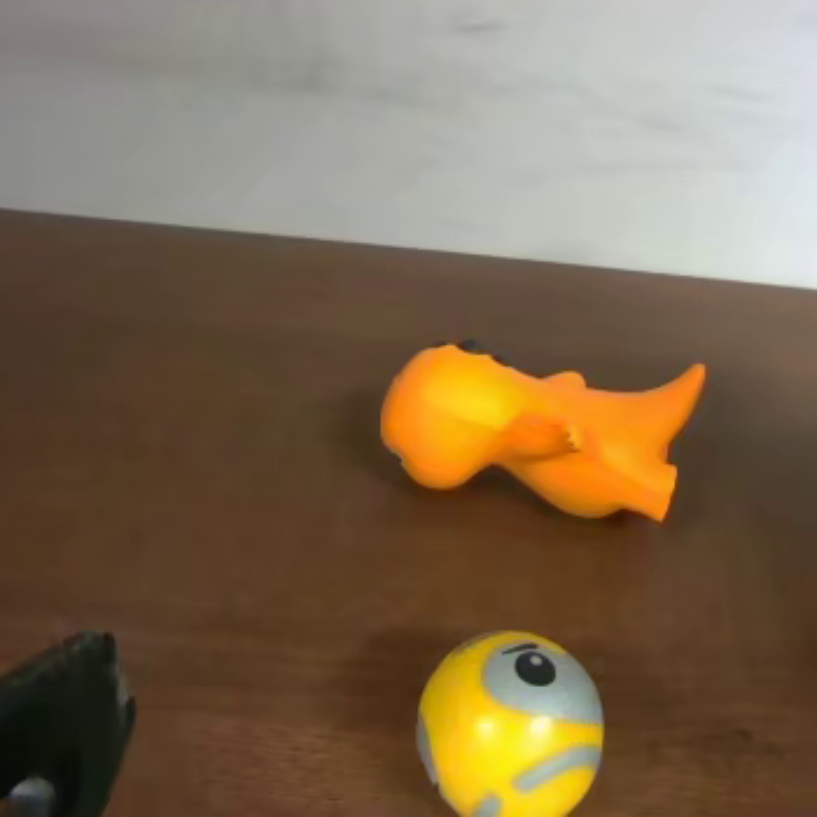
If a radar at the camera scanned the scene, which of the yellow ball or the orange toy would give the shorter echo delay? the yellow ball
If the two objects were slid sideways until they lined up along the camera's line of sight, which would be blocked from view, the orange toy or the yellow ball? the orange toy
